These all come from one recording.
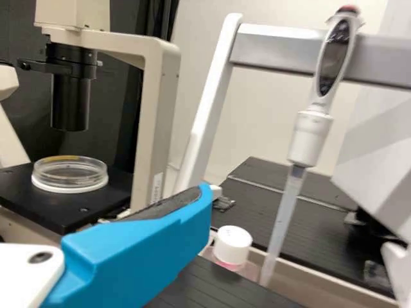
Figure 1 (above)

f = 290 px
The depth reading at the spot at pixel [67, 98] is 382 millimetres.
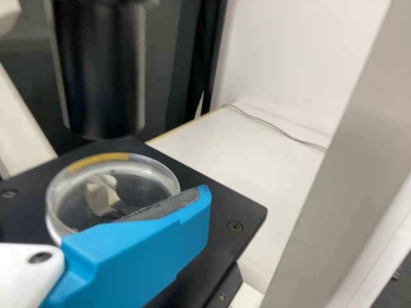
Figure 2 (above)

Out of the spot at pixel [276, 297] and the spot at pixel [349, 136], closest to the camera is the spot at pixel [349, 136].
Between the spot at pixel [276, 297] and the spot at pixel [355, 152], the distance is 102 millimetres.
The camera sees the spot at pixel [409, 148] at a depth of 101 millimetres.
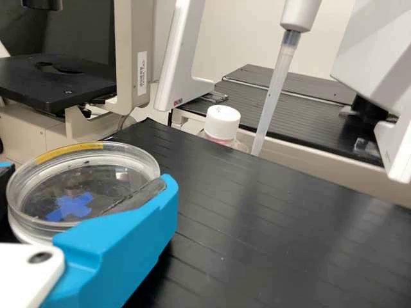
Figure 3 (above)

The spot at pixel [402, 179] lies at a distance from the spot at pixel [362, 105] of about 219 millimetres.
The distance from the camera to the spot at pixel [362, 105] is 459 millimetres.
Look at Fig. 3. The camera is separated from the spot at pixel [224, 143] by 316 millimetres.
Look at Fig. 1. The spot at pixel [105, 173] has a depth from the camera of 439 millimetres.
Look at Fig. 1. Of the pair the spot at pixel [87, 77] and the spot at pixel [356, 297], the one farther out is the spot at pixel [87, 77].
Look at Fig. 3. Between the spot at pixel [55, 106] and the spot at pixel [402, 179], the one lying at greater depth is the spot at pixel [55, 106].
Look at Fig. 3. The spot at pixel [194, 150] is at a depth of 275 millimetres.
